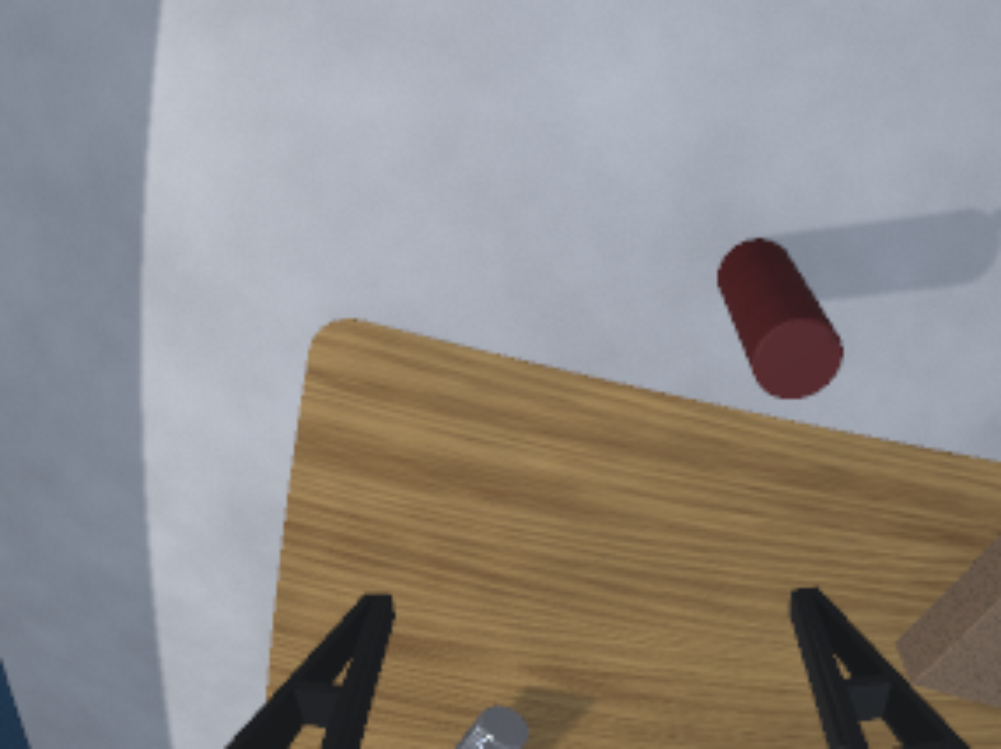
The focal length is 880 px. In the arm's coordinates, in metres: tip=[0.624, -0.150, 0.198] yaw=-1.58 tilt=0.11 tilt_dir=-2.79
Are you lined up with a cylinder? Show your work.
Cylinder: pixel (778, 320)
Going straight down, the gripper lands at: (571, 287)
Gap right in the image ≈ 0.045 m
Gap up in the image ≈ 0.011 m (as if seen from straight overhead; perspective puts the point's pixel below the landing spot)
Image right, in the arm's axes = (cos(yaw), sin(yaw)) = (cos(-1.58), sin(-1.58)) = (-0.009, -1.000)
Image up, in the arm's axes = (-sin(yaw), cos(yaw)) = (1.000, -0.009)
Move = gap right × image right + gap up × image up = 0.045 × (-0.009, -1.000) + 0.011 × (1.000, -0.009) = (0.011, -0.045) m
New position = tip + move = (0.624, -0.150) + (0.011, -0.045) = (0.635, -0.195) m
Distance to move = √(0.011² + (-0.045)²) = 0.046 m
Lined up (within 0.02 m)? 0.046 ≥ 0.02, so no
